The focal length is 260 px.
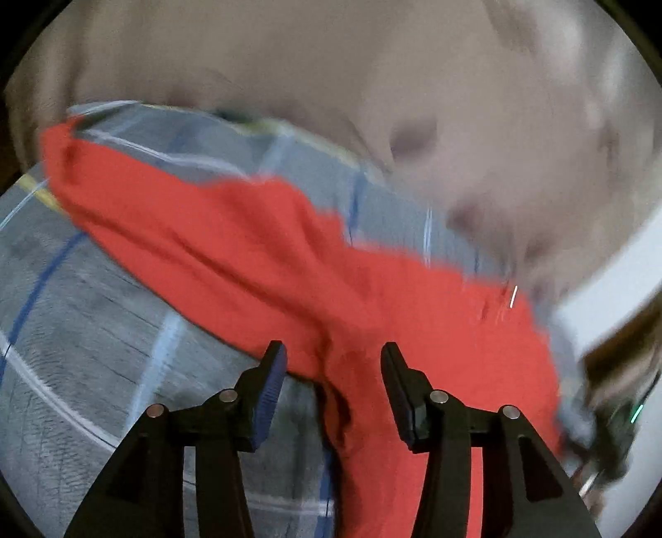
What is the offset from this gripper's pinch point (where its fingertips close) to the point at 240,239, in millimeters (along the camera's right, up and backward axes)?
(-59, 61, -28)

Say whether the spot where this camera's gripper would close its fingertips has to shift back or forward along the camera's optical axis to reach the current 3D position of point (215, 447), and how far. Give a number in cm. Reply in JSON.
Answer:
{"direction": "back", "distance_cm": 7.7}

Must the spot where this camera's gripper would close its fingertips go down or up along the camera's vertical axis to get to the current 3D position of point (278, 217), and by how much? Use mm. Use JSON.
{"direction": "up", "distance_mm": 79}

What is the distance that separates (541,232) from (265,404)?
1.354 feet

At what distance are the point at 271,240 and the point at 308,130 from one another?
0.173m

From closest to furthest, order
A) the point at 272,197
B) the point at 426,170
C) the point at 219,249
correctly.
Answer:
the point at 219,249
the point at 272,197
the point at 426,170

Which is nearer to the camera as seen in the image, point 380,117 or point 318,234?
point 318,234

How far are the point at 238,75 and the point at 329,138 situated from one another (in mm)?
134

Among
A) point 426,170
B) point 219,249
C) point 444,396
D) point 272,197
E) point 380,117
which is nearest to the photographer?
point 444,396

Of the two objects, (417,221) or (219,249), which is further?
(417,221)

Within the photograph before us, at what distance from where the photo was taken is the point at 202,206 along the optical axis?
0.161 meters

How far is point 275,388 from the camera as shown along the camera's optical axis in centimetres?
9.5

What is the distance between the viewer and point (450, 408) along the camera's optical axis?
69 millimetres

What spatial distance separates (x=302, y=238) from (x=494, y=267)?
0.301 m

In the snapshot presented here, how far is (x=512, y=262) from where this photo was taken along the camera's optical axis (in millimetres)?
349

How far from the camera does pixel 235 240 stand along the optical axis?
15.7cm

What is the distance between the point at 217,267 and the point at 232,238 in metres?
0.025

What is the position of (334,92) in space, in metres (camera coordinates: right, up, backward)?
(0.003, 0.201, -0.219)

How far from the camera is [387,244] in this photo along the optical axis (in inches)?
9.42

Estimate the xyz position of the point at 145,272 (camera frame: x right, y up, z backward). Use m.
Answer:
(-0.110, 0.004, -0.122)

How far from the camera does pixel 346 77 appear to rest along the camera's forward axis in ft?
0.663

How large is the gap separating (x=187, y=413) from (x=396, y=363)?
0.270 ft

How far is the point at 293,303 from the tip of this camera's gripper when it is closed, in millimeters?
37

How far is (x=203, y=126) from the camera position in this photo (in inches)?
8.63

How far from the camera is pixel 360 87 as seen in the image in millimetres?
210

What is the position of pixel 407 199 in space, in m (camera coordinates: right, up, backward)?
(0.090, 0.096, -0.284)
